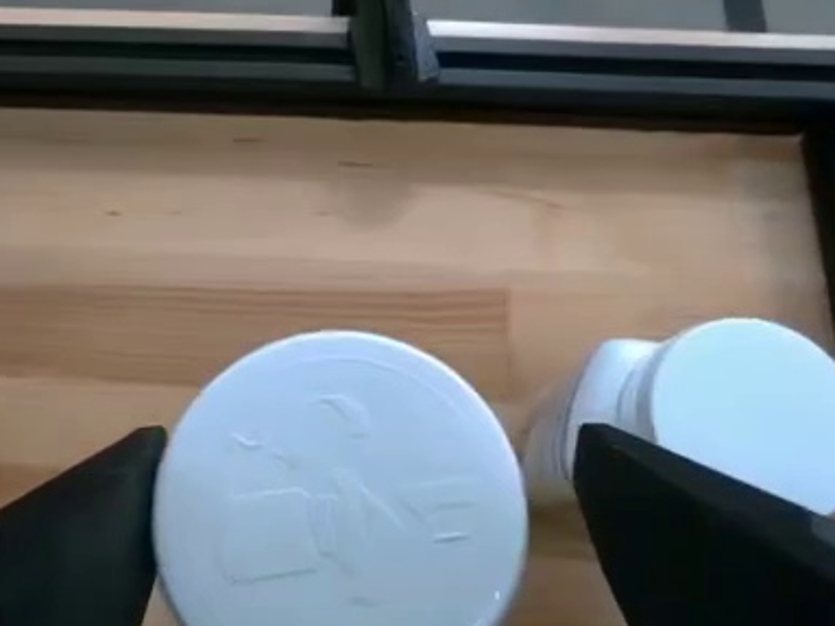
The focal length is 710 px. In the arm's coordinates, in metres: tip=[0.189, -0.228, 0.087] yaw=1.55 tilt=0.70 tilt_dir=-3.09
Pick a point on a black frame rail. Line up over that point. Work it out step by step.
Black frame rail: pixel (393, 38)
Going straight down, the gripper lands at: (387, 452)
Error right in the image ~ 0.008 m
Error up in the image ~ 0.141 m
Image right, in the arm's axes = (cos(yaw), sin(yaw)) = (cos(1.55), sin(1.55)) = (0.021, 1.000)
Image up, in the arm's axes = (-sin(yaw), cos(yaw)) = (-1.000, 0.021)
Move = error right * image right + error up * image up = 0.008 * (0.021, 1.000) + 0.141 * (-1.000, 0.021) = (-0.141, 0.011) m
Target = tip + move = (0.189, -0.228) + (-0.141, 0.011) = (0.048, -0.217) m
Length of the move = sqrt((-0.141)**2 + 0.011**2) = 0.141 m
Lined up before the move (within 0.02 m)? 0.141 >= 0.02, so no
